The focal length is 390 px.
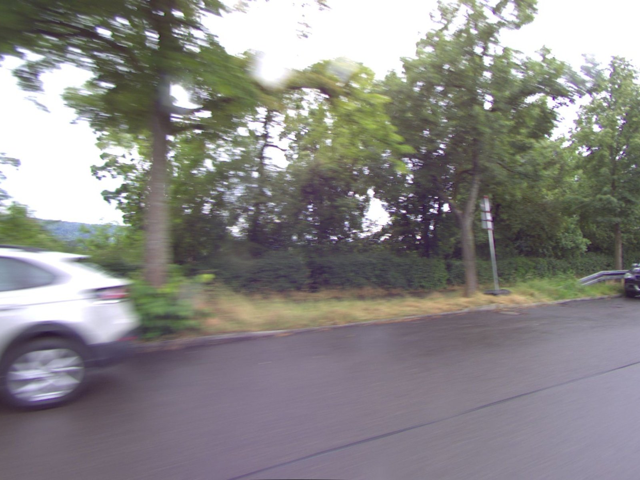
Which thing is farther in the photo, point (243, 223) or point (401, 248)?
point (401, 248)

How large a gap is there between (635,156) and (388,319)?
13.0 meters

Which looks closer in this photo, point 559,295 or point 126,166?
point 559,295

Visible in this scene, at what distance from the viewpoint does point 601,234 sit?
23.6 m

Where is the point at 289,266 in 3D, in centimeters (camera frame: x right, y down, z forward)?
(-98, 79, 1227)

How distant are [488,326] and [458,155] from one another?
18.7 ft

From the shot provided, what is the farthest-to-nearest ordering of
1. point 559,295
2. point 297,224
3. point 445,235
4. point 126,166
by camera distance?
1. point 126,166
2. point 445,235
3. point 297,224
4. point 559,295

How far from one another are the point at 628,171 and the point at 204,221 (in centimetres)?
1579

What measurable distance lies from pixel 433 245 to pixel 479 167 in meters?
5.93

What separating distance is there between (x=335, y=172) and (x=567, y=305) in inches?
314

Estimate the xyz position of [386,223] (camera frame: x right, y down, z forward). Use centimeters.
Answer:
(259, -62, 1566)

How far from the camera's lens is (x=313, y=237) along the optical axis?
1390 centimetres

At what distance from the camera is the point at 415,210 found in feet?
54.9

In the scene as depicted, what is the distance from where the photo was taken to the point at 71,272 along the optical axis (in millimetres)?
3878

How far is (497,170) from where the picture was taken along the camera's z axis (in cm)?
1143

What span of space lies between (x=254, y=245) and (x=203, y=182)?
2811 mm

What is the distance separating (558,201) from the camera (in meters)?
17.3

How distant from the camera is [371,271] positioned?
14.1 m

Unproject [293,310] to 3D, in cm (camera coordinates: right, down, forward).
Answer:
(-53, 136, 786)

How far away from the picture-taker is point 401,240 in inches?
667

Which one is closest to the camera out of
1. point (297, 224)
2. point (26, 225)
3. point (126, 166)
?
point (26, 225)

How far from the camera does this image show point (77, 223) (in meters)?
21.2

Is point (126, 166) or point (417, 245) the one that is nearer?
point (417, 245)
